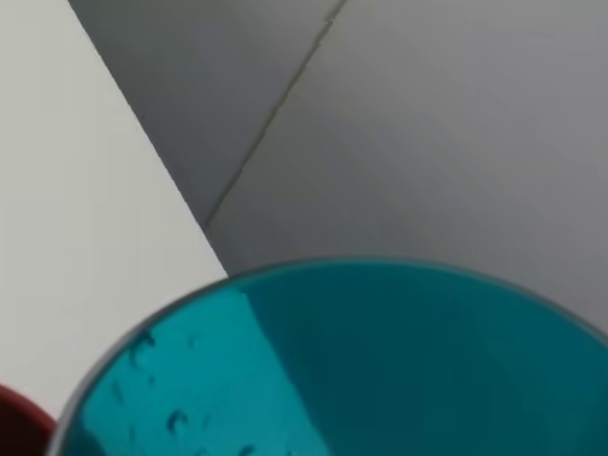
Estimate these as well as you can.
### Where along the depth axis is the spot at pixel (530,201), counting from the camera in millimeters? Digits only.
444

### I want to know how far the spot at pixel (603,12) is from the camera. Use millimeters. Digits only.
410

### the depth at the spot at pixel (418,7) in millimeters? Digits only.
477

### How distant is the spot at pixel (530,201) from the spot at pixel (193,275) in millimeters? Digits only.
177

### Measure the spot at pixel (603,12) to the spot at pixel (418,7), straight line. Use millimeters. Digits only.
105

